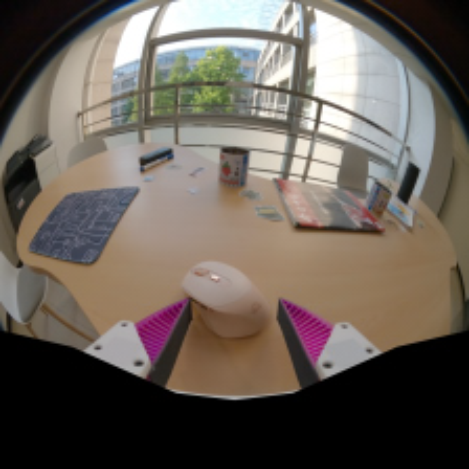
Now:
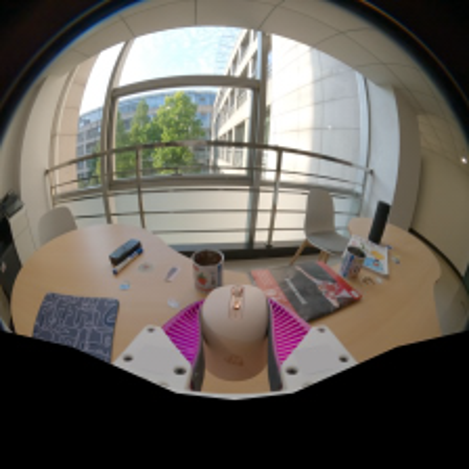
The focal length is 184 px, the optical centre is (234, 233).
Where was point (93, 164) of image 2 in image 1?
[129, 103]
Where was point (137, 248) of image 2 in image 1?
[168, 153]
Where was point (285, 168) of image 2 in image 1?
[325, 120]
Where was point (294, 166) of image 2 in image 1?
[334, 120]
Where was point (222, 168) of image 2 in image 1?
[262, 112]
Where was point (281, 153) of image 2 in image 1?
[321, 105]
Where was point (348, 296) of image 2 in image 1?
[371, 224]
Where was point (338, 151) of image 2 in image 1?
[378, 121]
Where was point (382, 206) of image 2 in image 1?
[411, 167]
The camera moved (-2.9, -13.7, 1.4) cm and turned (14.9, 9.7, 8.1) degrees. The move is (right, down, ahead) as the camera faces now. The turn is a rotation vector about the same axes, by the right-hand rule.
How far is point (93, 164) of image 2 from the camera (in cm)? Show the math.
Same point in image 1: (129, 103)
Lens distortion: too large to triangulate
Depth by eye ≈ 135.3 cm
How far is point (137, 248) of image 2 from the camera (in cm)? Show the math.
Same point in image 1: (168, 153)
Lens distortion: too large to triangulate
Depth by eye ≈ 55.3 cm
